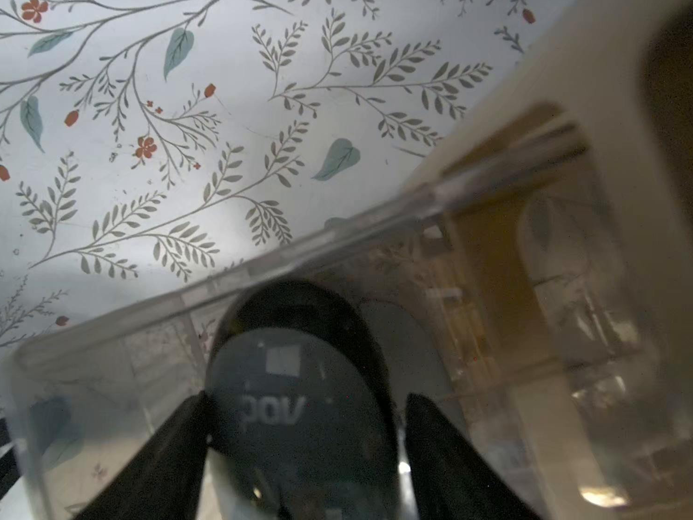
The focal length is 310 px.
Q1. How far across, left or right, is the grey mouse at <293, 349> from the jaws in inches?
A1. 0.2 in to the left.

